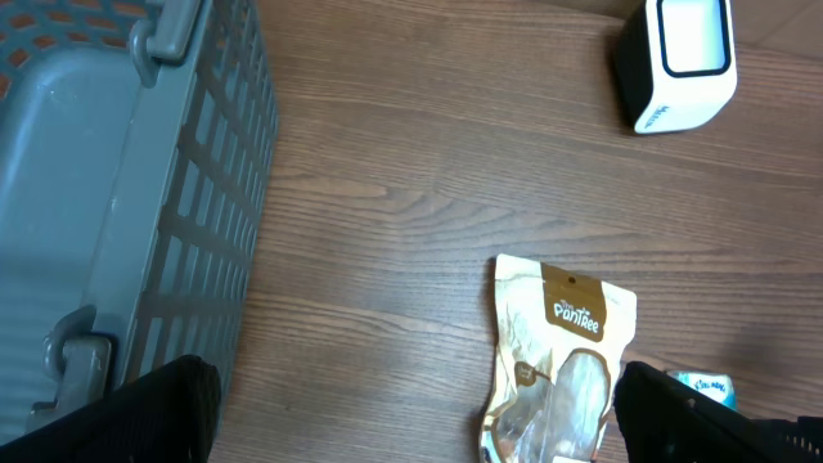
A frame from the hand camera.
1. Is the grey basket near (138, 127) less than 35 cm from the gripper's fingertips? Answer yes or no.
Yes.
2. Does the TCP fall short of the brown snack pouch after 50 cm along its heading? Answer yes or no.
No.
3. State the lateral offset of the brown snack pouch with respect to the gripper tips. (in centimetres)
Right by 13.7 cm.
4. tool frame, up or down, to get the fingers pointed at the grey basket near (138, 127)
Up.
